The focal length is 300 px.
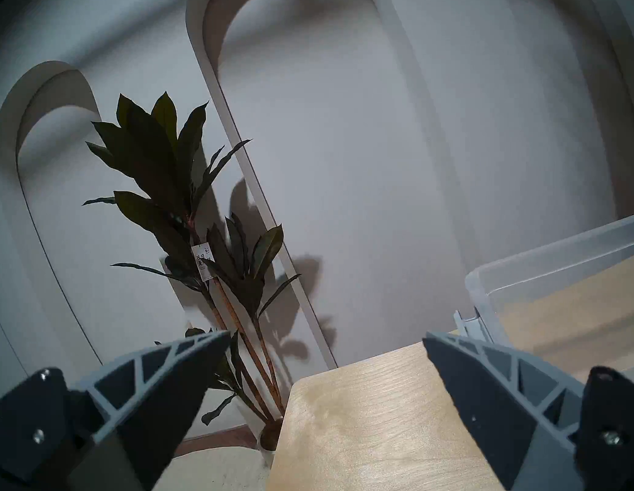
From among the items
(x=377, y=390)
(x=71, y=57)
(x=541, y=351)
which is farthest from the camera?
(x=71, y=57)

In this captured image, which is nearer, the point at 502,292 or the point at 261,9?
the point at 502,292

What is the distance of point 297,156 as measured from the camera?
1.35 metres

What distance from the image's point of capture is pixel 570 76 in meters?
1.21

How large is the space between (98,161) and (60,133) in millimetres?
313

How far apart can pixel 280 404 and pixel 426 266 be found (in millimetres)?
913

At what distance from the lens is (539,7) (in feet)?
3.80

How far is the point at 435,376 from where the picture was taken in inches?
15.53

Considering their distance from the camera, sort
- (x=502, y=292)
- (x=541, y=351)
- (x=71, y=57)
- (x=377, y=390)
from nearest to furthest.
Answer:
(x=502, y=292) < (x=541, y=351) < (x=377, y=390) < (x=71, y=57)

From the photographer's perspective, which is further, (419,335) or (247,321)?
(419,335)

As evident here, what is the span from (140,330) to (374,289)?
1.25 meters

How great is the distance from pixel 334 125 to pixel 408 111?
338 mm

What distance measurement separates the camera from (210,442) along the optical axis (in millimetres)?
1565

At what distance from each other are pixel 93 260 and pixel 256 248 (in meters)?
0.99

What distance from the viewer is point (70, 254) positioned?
1.47 meters

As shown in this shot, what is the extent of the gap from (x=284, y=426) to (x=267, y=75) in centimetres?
136.3

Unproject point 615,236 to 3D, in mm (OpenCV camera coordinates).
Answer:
(323, -11, 260)

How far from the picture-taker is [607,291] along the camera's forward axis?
0.38 m

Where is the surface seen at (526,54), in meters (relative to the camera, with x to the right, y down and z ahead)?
(0.868, -0.806, 1.042)

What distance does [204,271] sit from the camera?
1013 millimetres

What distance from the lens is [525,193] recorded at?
45.57 inches

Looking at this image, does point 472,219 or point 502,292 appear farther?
point 472,219

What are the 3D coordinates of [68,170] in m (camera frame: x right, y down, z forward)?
(-1.290, -0.389, 1.386)
